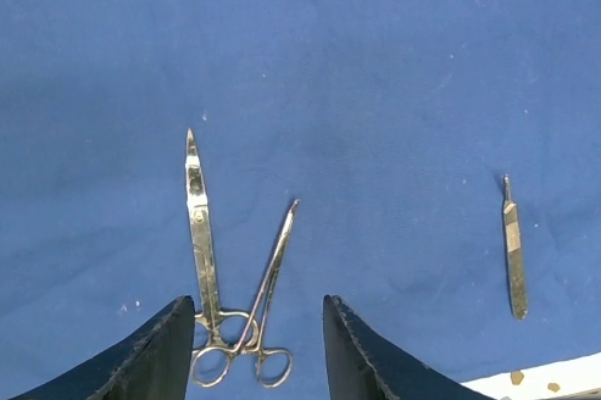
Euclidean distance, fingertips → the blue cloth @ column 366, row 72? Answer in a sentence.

The distance separating the blue cloth @ column 366, row 72 from the fingertips is 6.1in.

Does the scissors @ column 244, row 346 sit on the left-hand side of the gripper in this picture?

yes

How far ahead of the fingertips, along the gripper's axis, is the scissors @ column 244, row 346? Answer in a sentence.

The forward offset of the scissors @ column 244, row 346 from the gripper's fingertips along the tool axis is 2.4in.

